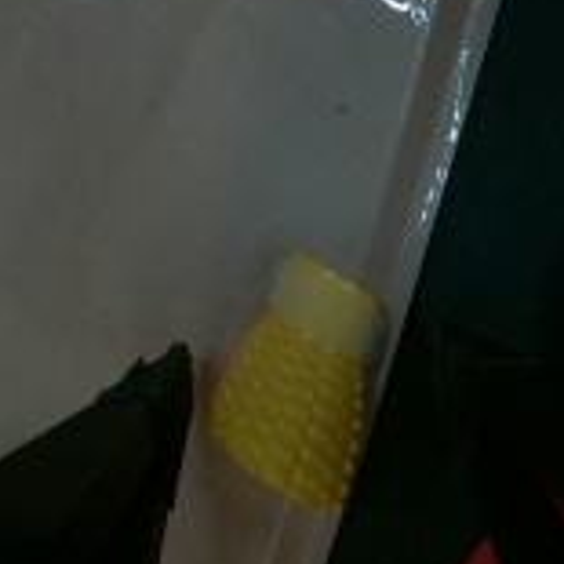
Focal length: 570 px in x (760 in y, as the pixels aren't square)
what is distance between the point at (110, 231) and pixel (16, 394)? 45 mm
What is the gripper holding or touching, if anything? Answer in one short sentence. The gripper doesn't appear to be holding anything.
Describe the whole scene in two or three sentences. In a dimly lit view, a yellow, bumpy piece that looks like toy corn lies near the edge of a pale, shiny tray-like surface. Dark gripper fingers reach in from the lower left and the right. Beyond the pale surface's edge, the background is very dark, with a small bit of red at the bottom right.
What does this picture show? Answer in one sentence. It shows a dark gripper open around a yellow toy-like piece of corn resting at the edge of a pale, glossy tray-like surface.
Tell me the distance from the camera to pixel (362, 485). 174 mm
